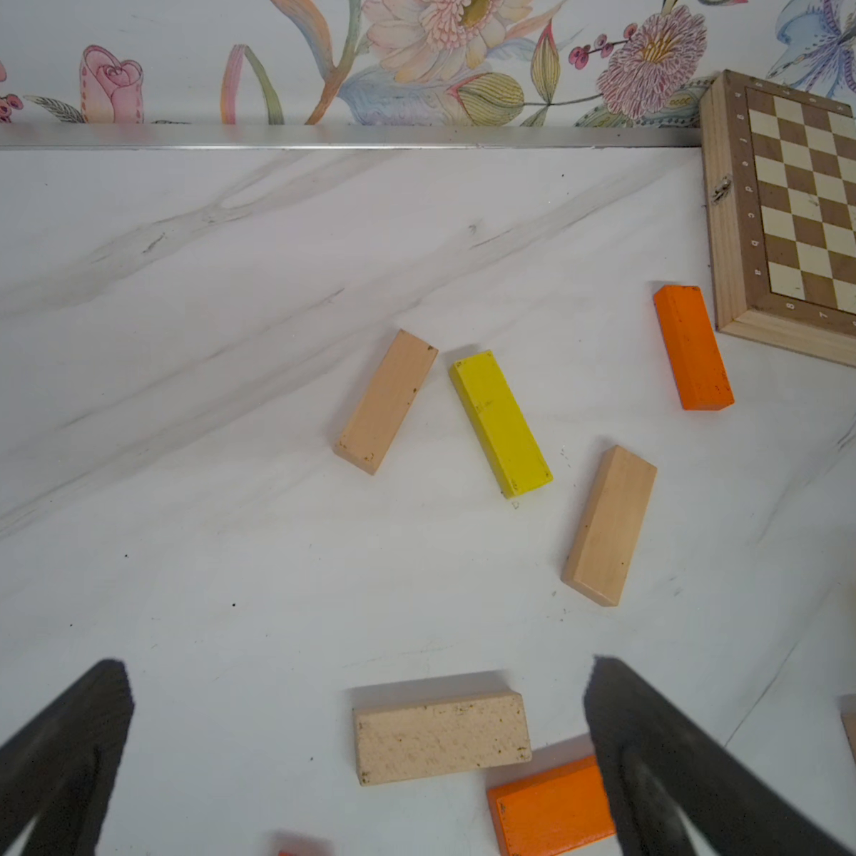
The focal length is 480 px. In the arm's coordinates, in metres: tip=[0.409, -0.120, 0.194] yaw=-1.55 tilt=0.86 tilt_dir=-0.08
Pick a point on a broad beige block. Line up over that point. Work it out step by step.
Broad beige block: at (455, 735)
Where the gripper would land: (324, 649)
Offset right in the image ≈ 0.066 m
Offset up in the image ≈ -0.037 m
Image right, in the arm's axes = (cos(yaw), sin(yaw)) = (cos(-1.55), sin(-1.55)) = (0.021, -1.000)
Image up, in the arm's axes = (-sin(yaw), cos(yaw)) = (1.000, 0.021)
Move = offset right * image right + offset up * image up = 0.066 * (0.021, -1.000) + (-0.037) * (1.000, 0.021) = (-0.036, -0.067) m
New position = tip + move = (0.409, -0.120) + (-0.036, -0.067) = (0.373, -0.187) m
Length of the move = sqrt((-0.036)^2 + (-0.067)^2) = 0.076 m
Lined up before moving (within 0.02 m)? 0.076 >= 0.02, so no
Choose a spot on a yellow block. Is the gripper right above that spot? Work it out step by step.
Yellow block: at (483, 390)
Where the gripper would land: (324, 649)
Offset right in the image ≈ 0.098 m
Offset up in the image ≈ 0.142 m
Image right, in the arm's axes = (cos(yaw), sin(yaw)) = (cos(-1.55), sin(-1.55)) = (0.021, -1.000)
Image up, in the arm's axes = (-sin(yaw), cos(yaw)) = (1.000, 0.021)
Move = offset right * image right + offset up * image up = 0.098 * (0.021, -1.000) + 0.142 * (1.000, 0.021) = (0.144, -0.095) m
New position = tip + move = (0.409, -0.120) + (0.144, -0.095) = (0.553, -0.215) m
Length of the move = sqrt(0.144^2 + (-0.095)^2) = 0.173 m
Lined up (within 0.02 m)? 0.173 >= 0.02, so no
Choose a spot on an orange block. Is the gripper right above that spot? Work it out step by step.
Orange block: at (688, 334)
Where the gripper would land: (324, 649)
Offset right in the image ≈ 0.254 m
Offset up in the image ≈ 0.190 m
Image right, in the arm's axes = (cos(yaw), sin(yaw)) = (cos(-1.55), sin(-1.55)) = (0.021, -1.000)
Image up, in the arm's axes = (-sin(yaw), cos(yaw)) = (1.000, 0.021)
Move = offset right * image right + offset up * image up = 0.254 * (0.021, -1.000) + 0.190 * (1.000, 0.021) = (0.195, -0.250) m
New position = tip + move = (0.409, -0.120) + (0.195, -0.250) = (0.604, -0.370) m
Length of the move = sqrt(0.195^2 + (-0.250)^2) = 0.317 m
Lined up (within 0.02 m)? 0.317 >= 0.02, so no
